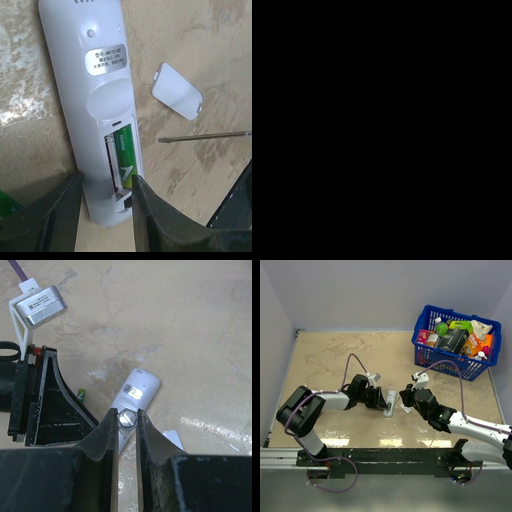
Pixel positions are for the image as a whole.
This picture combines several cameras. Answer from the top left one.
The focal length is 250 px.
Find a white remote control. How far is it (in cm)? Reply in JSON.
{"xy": [84, 66], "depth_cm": 11.6}
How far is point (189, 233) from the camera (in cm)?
6.8
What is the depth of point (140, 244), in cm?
9.1
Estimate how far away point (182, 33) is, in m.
0.196
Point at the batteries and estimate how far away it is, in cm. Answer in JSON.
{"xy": [125, 151], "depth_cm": 15.0}
